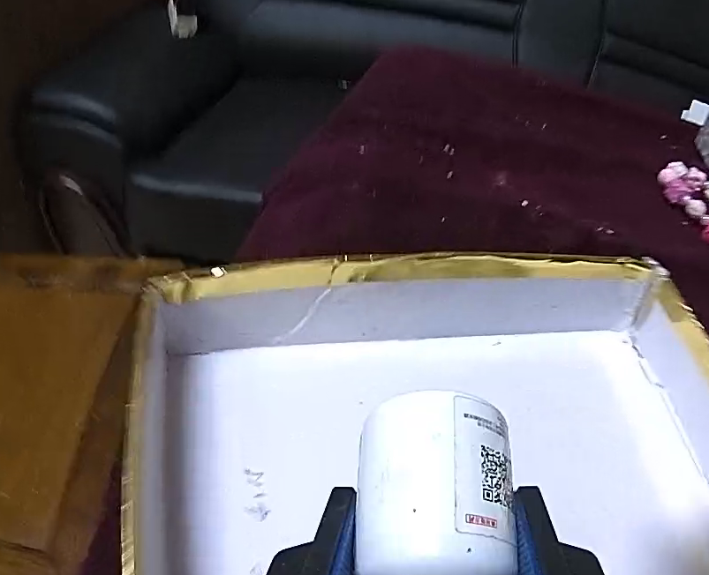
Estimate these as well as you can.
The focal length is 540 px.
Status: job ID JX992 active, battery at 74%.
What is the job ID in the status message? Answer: The job ID is JX992.
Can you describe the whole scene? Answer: A gripper with dark fingers holds a white cylindrical object with a printed label over a shallow white box edged in gold. Behind the box are a dark maroon cloth and a black sofa. A brown wooden surface is on the left, and a pink bumpy item is at the right edge.
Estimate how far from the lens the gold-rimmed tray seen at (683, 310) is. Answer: 0.215 m
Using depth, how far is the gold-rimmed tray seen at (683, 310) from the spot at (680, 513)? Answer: 0.093 m
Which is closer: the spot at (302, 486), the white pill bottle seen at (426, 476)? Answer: the white pill bottle seen at (426, 476)
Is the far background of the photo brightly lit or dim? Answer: Dim
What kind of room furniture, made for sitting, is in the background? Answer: A black sofa
